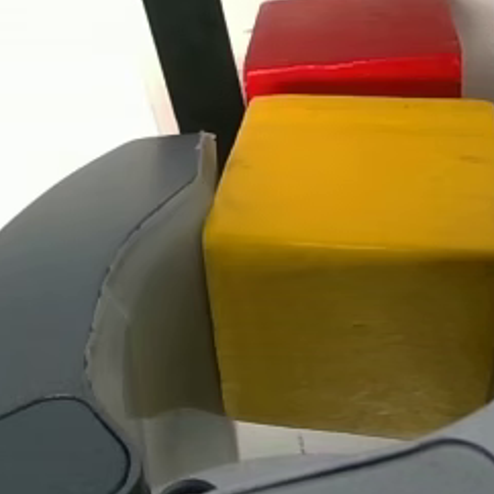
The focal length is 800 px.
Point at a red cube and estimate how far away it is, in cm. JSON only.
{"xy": [370, 43], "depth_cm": 15.3}
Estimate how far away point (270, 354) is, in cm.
11.5
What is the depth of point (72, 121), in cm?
20.6
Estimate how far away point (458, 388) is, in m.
0.11
